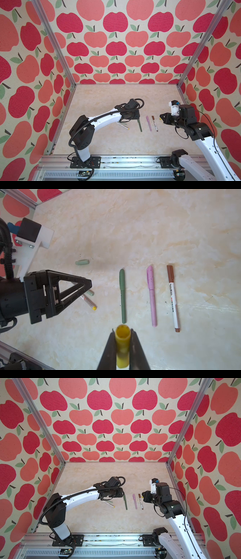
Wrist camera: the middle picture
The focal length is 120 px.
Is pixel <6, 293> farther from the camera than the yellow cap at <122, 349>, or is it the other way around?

pixel <6, 293>

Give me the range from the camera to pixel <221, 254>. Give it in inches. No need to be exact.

10

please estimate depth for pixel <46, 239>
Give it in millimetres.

198

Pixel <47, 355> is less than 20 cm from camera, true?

No

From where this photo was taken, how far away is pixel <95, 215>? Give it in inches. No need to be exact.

18

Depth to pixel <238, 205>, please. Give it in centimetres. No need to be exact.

25

